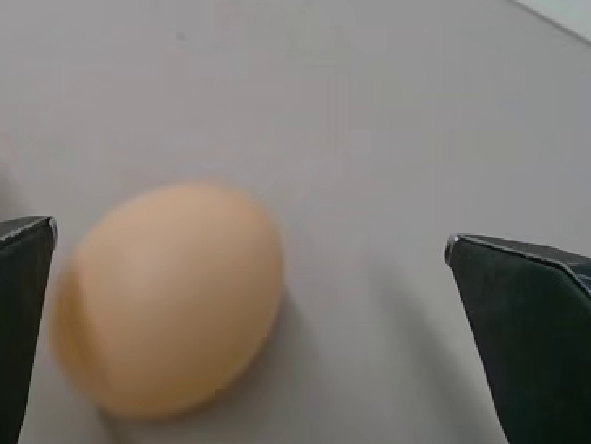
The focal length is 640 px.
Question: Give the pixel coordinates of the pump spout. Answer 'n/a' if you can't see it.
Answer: n/a

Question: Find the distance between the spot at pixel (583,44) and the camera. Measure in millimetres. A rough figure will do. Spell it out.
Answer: two hundred eight millimetres

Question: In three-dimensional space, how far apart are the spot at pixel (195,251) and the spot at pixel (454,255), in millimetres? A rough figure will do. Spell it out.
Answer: forty-one millimetres

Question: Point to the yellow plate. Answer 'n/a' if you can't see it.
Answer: n/a

